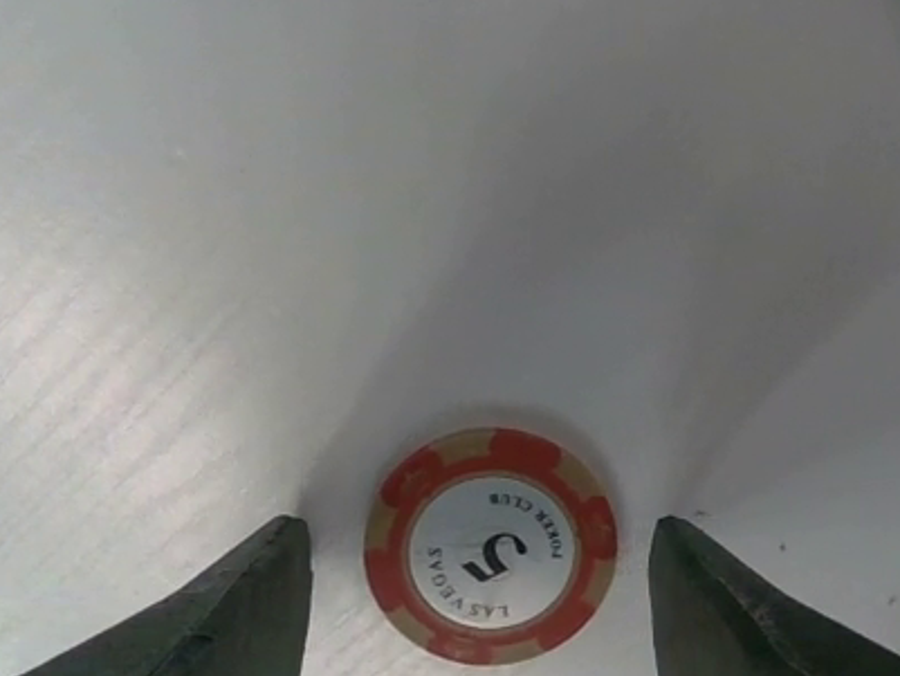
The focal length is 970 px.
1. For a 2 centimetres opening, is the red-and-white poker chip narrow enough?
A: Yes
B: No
B
